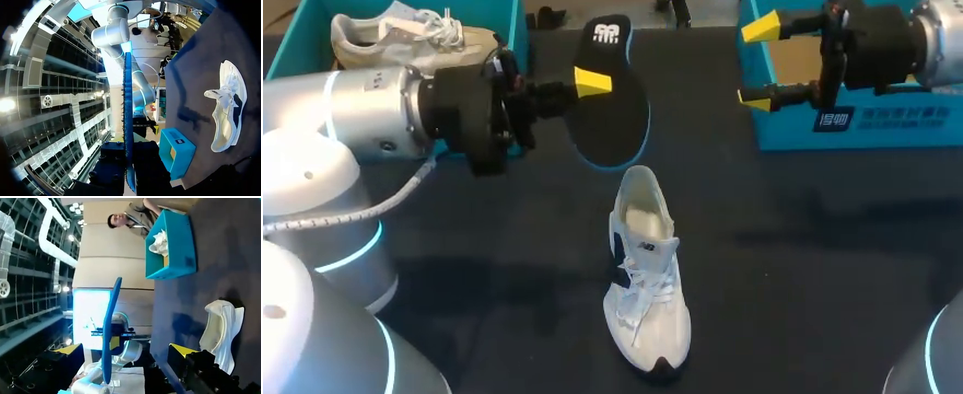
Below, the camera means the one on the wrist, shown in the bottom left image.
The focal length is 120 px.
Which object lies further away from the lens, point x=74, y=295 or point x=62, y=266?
point x=62, y=266
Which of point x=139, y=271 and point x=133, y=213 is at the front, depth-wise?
point x=133, y=213
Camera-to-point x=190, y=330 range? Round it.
0.5 metres
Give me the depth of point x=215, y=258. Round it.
0.3 metres
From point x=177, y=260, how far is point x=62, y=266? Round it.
6.7 metres
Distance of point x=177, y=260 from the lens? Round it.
0.4 metres
